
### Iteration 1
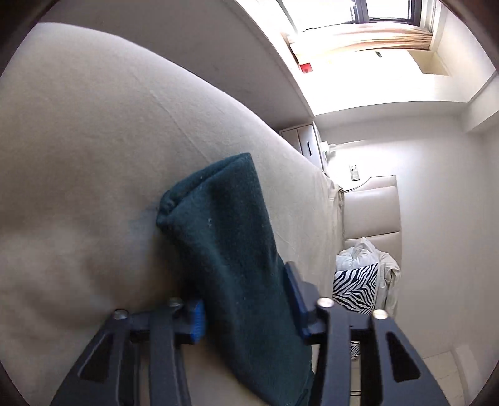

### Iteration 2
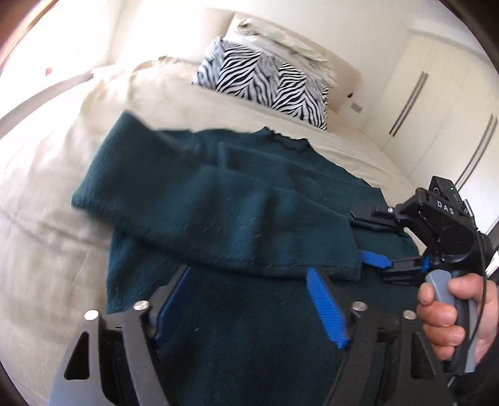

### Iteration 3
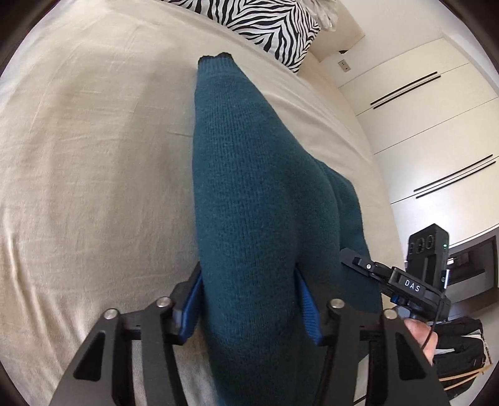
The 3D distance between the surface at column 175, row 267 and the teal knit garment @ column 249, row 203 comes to 6.1 centimetres.
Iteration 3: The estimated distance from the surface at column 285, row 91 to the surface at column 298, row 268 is 35.8 centimetres.
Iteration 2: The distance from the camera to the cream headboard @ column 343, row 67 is 136.3 centimetres.
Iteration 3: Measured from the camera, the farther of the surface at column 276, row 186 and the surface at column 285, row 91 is the surface at column 285, row 91.
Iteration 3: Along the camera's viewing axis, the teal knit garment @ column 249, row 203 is 9.0 centimetres out.
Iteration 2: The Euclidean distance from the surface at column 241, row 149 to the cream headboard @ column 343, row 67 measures 204.5 centimetres.
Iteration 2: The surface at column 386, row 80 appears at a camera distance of 144.3 centimetres.
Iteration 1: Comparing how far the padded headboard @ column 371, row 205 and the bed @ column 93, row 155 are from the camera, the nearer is the bed.
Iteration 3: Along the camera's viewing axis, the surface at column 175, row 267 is 10.7 centimetres out.
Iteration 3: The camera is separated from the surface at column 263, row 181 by 9.6 centimetres.
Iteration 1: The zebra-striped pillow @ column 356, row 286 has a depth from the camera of 73.1 centimetres.
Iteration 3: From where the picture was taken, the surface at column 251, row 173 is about 9.5 centimetres away.
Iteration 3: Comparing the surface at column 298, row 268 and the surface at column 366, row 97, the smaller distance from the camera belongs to the surface at column 298, row 268.
